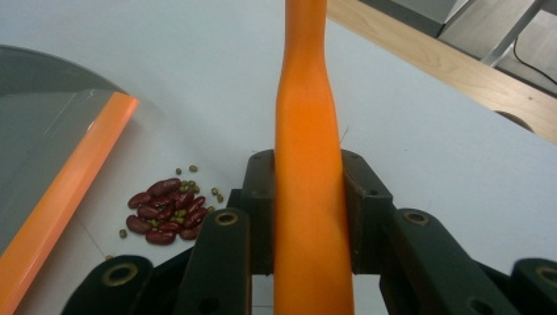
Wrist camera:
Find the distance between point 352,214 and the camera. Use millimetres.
~82 millimetres.
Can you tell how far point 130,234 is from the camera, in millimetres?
~170 millimetres.
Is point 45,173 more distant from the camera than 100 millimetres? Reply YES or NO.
YES.
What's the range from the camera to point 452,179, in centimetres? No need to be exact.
~21 centimetres.
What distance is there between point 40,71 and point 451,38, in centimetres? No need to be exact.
~172 centimetres.
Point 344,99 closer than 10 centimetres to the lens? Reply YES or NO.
NO.
